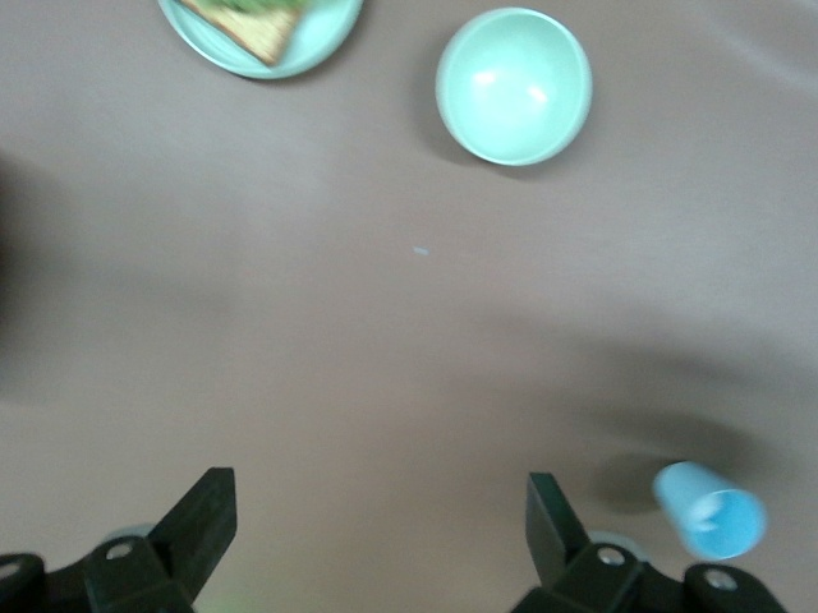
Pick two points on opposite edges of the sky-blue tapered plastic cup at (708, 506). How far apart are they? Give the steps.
True size: about 8.4 cm
Edge pixels: (685, 547), (725, 478)
Apparent size = sqrt((725 - 685)^2 + (547 - 478)^2) = 80 px
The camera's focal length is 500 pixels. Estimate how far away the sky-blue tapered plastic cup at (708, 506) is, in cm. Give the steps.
Depth = focal length * true size / apparent size = 500 * 8.4 / 80 = 52.5 cm
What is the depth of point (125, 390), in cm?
56.2
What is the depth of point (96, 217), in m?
0.528
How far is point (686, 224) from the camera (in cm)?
52.0
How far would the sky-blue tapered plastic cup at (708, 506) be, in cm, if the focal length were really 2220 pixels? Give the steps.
Depth = focal length * true size / apparent size = 2220 * 8.4 / 80 = 233.1 cm
